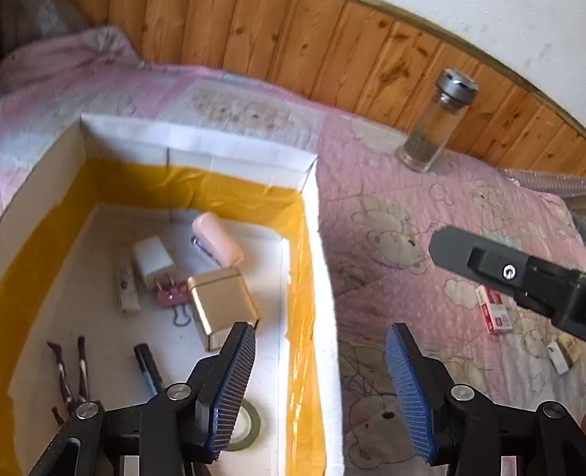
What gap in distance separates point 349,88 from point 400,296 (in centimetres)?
41.4

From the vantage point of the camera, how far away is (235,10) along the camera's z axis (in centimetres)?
46.2

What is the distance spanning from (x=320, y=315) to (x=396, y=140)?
19.00 inches

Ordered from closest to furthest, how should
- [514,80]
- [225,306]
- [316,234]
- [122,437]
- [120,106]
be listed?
1. [122,437]
2. [316,234]
3. [225,306]
4. [120,106]
5. [514,80]

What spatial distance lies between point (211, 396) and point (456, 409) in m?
0.064

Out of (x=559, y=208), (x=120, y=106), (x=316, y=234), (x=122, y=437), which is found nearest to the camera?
(x=122, y=437)

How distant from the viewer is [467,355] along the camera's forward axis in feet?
1.030

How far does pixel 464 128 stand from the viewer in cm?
58.5

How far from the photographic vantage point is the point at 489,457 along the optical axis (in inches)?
1.84

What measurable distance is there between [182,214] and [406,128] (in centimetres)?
49.5

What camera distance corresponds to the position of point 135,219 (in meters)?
0.317

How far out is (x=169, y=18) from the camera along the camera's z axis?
0.472 m

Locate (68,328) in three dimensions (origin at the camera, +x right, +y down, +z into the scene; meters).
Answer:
(-0.202, 0.078, 0.230)

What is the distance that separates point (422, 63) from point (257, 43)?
304mm

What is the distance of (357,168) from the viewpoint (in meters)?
0.477

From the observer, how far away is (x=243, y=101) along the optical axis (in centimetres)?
52.0

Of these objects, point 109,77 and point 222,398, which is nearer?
point 222,398

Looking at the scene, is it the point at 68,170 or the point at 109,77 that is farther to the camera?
the point at 109,77

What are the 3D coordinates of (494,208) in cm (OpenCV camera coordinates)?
(38.4, -5.9, 53.2)

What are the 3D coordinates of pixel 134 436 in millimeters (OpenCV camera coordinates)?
(-42, 50, 64)

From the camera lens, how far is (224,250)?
0.291 metres

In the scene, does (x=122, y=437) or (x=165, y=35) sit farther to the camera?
(x=165, y=35)

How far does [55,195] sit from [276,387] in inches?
9.77
